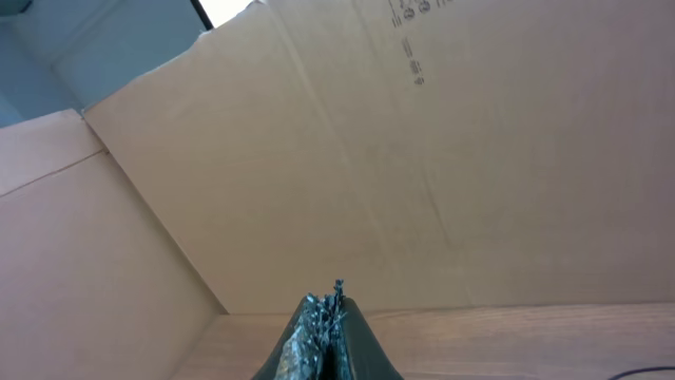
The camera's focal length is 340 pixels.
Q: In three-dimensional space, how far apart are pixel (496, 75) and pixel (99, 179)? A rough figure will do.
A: roughly 108 centimetres
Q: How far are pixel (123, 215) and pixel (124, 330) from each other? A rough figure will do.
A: roughly 34 centimetres
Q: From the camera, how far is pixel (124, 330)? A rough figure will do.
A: roughly 97 centimetres
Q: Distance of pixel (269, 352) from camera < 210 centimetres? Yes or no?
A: yes
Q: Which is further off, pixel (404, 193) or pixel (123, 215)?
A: pixel (123, 215)
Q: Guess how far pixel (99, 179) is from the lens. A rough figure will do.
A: roughly 102 centimetres
